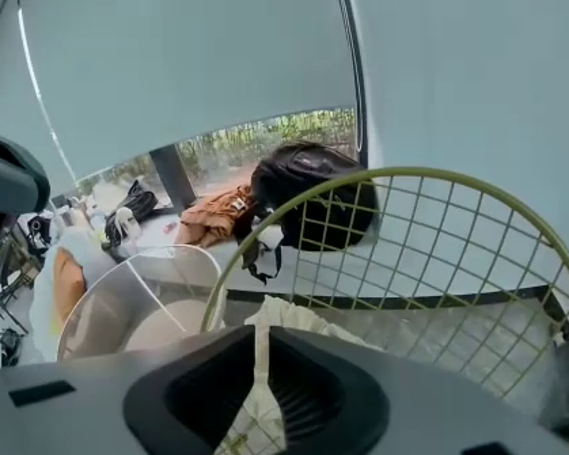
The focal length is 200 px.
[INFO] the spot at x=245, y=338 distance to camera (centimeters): 10
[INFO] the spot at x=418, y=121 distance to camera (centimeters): 41
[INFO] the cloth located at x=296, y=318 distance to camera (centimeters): 34
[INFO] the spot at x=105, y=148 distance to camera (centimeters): 82
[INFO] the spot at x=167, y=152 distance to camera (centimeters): 89
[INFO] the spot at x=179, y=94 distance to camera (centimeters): 64
